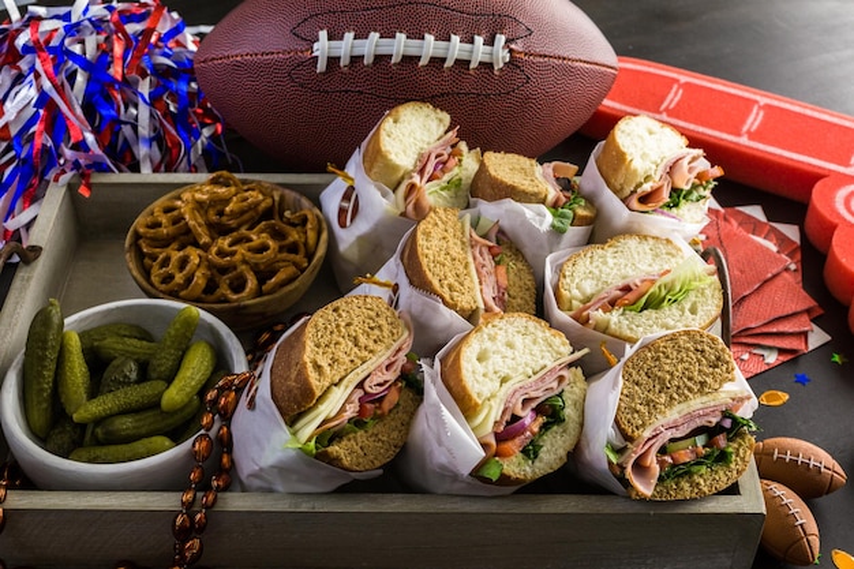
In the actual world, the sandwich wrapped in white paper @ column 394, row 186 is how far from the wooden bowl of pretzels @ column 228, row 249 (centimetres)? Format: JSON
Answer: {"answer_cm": 10.8}
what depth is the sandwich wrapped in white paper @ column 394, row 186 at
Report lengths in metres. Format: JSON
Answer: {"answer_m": 0.856}
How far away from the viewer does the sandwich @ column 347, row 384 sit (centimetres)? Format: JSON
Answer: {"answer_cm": 73.8}
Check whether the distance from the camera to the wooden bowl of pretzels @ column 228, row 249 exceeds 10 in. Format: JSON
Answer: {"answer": true}
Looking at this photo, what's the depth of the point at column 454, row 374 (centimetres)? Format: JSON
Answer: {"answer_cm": 74.0}
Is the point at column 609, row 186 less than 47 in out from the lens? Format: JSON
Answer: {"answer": true}
